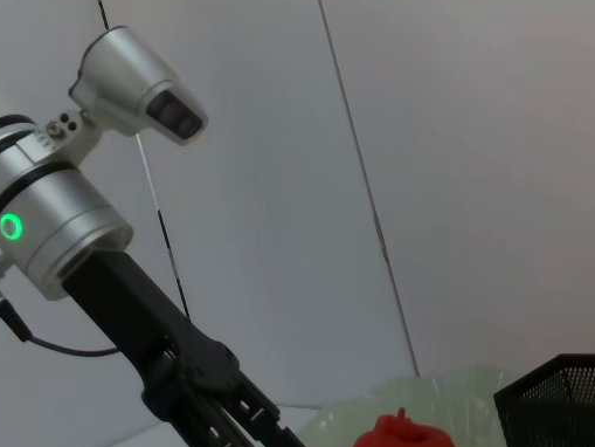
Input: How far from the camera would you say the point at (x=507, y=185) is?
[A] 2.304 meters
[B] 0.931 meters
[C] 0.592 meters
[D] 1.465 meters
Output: C
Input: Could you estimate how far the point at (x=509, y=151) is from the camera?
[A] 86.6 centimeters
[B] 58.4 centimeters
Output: B
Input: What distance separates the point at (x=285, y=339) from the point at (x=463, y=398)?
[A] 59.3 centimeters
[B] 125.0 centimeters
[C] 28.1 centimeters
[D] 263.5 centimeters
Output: C
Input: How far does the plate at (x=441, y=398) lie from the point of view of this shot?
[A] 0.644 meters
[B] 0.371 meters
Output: A
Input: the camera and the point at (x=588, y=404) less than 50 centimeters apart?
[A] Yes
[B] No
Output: A
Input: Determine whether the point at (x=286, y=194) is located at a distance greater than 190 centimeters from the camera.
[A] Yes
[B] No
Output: B
